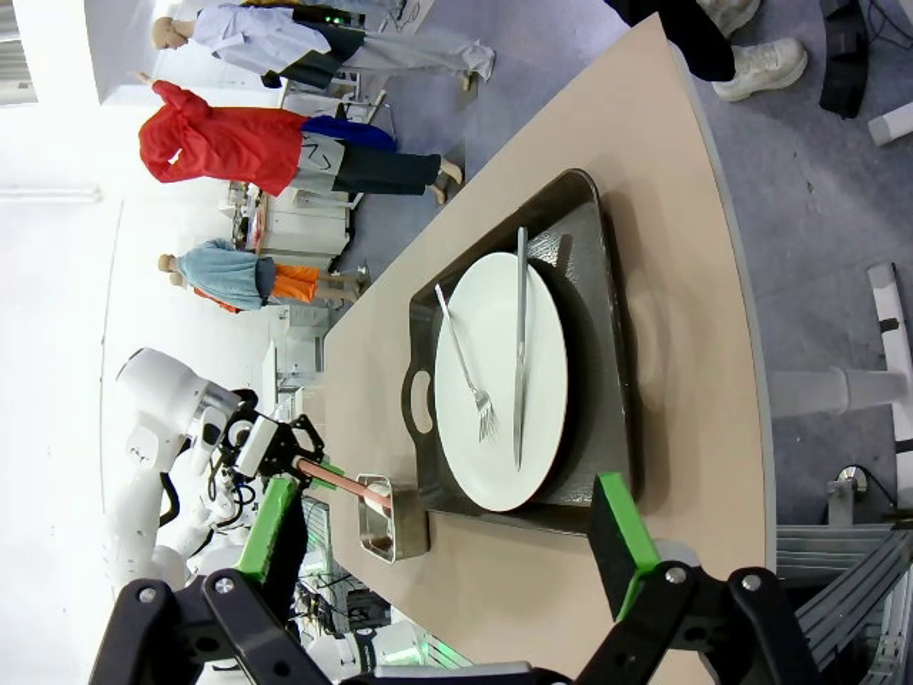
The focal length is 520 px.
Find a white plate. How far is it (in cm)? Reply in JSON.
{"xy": [549, 398], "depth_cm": 43.6}
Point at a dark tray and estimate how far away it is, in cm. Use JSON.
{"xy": [605, 286], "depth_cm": 40.0}
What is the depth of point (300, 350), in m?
4.12
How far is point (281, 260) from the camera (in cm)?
390.8
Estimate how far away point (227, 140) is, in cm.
192.4
